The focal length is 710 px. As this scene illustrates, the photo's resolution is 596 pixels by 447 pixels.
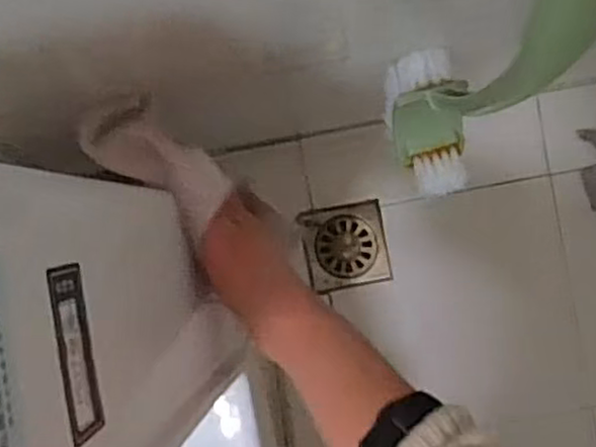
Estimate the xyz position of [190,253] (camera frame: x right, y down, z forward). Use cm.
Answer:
(-6.3, 1.8, 41.9)

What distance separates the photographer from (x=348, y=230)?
2.924 feet

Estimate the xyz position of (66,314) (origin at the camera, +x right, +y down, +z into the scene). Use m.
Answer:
(-0.077, 0.030, 0.240)

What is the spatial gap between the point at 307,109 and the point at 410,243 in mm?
209

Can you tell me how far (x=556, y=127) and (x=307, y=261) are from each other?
354mm

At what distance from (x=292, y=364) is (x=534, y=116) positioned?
22.87 inches

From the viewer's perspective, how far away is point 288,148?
883 mm

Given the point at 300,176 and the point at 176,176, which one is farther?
the point at 300,176

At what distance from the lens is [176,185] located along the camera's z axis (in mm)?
414

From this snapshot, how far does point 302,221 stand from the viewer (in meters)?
0.89

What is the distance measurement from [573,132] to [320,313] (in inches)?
23.61

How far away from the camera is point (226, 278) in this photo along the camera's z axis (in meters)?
0.42

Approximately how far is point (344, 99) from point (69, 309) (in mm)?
660

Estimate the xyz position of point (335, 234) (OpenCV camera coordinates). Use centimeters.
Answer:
(4.7, 1.3, 89.2)

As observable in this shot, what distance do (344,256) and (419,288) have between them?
0.336 feet

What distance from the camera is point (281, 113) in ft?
2.85

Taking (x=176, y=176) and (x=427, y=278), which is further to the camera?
(x=427, y=278)

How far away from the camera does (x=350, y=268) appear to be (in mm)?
894

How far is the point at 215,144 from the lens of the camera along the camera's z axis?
2.839ft

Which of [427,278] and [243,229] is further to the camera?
[427,278]

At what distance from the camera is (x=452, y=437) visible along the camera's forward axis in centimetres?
33.9
